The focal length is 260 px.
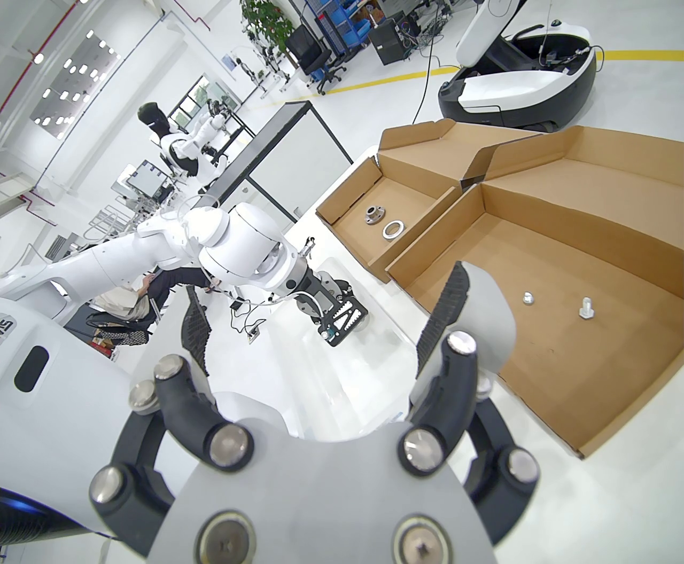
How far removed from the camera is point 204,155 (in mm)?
1897

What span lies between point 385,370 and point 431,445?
38.7 centimetres

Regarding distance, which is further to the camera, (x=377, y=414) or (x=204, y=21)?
(x=204, y=21)

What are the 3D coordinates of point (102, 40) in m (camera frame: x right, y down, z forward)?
(-4.194, -4.364, 4.273)

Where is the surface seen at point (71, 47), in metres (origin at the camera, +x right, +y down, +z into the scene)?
(-4.685, -4.162, 4.108)

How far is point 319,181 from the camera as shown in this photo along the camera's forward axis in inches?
41.29

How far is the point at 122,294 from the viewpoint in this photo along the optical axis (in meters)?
2.248

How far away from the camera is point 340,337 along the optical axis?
348 millimetres

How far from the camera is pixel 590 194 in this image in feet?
1.026

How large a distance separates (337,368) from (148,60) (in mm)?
6874

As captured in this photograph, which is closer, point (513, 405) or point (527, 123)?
point (513, 405)

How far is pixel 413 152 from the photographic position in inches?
24.73

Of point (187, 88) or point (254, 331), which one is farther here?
point (187, 88)

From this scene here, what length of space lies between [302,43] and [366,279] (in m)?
4.585

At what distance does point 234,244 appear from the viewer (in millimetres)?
331

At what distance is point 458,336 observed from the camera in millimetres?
76

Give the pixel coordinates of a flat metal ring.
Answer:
(394, 229)

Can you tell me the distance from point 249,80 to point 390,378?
5.988 m
